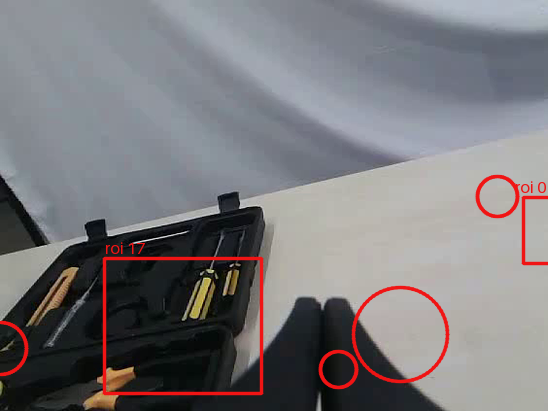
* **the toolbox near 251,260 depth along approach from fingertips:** 36.9 cm
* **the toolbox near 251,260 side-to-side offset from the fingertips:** 6.1 cm to the left
